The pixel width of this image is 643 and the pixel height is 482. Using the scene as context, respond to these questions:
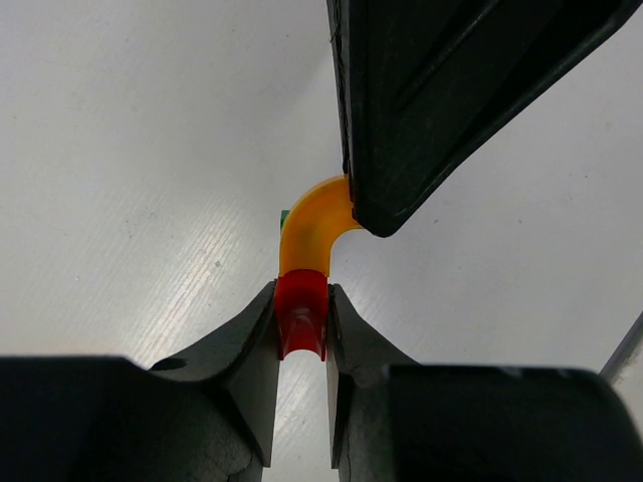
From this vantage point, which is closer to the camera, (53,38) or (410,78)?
(410,78)

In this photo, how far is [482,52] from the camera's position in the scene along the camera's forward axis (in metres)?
0.093

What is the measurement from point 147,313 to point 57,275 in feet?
0.228

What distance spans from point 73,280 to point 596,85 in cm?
41.9

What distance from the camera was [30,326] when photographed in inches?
11.37

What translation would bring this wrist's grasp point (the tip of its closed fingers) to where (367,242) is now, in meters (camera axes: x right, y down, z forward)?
(0.042, -0.018, 0.150)

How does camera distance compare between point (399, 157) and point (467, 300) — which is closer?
point (399, 157)

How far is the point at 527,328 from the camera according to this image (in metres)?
0.318

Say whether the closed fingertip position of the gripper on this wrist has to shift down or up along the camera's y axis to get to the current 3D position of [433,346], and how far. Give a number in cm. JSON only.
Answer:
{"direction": "down", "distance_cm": 6.5}

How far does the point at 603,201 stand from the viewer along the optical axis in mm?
309

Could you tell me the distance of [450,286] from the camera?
0.309 m

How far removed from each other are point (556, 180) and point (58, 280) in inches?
15.12

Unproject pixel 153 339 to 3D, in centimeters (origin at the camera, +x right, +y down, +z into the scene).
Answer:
(-12.7, 7.3, 29.7)

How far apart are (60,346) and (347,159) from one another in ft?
0.956

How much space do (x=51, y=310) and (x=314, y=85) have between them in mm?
255

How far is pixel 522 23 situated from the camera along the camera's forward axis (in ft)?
0.293

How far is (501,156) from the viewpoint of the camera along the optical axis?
29.8 cm

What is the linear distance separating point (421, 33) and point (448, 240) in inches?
9.11

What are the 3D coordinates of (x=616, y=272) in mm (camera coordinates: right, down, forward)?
(242, 24, 317)

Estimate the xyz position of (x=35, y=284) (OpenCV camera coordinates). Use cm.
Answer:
(-20.9, 3.0, 28.5)

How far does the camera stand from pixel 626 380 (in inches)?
12.85

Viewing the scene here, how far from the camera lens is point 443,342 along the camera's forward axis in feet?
1.031

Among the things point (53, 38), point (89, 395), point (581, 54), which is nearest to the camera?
point (89, 395)

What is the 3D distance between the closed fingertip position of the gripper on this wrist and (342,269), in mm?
153

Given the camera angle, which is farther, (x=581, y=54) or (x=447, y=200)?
(x=447, y=200)

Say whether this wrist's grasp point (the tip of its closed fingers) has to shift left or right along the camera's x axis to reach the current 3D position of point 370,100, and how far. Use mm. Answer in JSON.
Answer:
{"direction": "right", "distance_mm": 18}

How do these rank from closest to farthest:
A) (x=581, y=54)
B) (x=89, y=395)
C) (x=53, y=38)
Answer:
(x=89, y=395), (x=581, y=54), (x=53, y=38)
